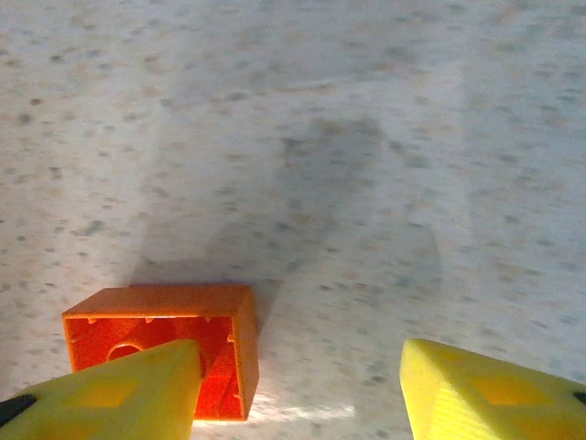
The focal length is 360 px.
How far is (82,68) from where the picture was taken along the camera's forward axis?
10.4cm

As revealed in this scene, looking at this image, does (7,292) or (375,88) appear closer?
(375,88)

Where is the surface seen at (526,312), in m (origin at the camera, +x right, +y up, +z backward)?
(0.070, -0.027, -0.107)

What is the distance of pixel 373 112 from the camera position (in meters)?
0.099

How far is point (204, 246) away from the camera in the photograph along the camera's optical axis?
111 millimetres

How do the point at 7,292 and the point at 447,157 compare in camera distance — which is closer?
the point at 447,157

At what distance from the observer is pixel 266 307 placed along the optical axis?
0.113 metres

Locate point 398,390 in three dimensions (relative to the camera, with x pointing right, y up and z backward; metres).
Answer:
(0.034, -0.054, -0.115)

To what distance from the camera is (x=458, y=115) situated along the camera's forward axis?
98mm

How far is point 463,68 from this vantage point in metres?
0.095

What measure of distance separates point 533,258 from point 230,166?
0.304 ft

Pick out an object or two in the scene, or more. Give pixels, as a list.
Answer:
- single red-orange brick (160, 339)

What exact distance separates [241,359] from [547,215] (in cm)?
9.5

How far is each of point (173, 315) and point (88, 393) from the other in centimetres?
2.9

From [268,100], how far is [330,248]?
1.84 inches

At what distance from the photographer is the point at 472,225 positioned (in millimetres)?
103

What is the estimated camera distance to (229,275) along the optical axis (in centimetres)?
11.2
